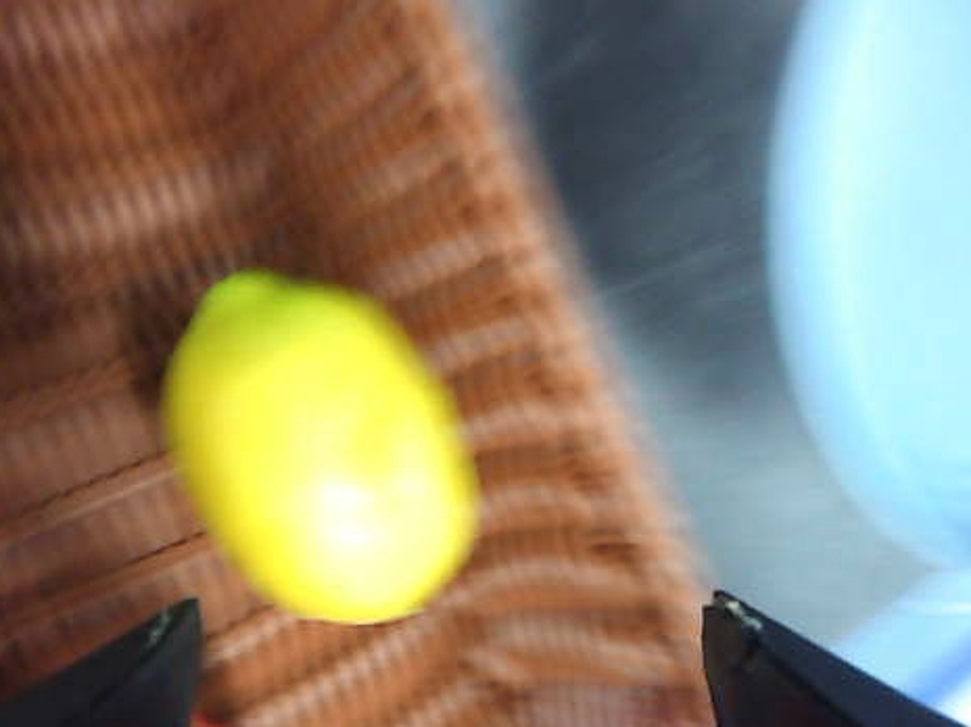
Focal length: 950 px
- gripper has to go right for the lemon at [320, 450]?
- No
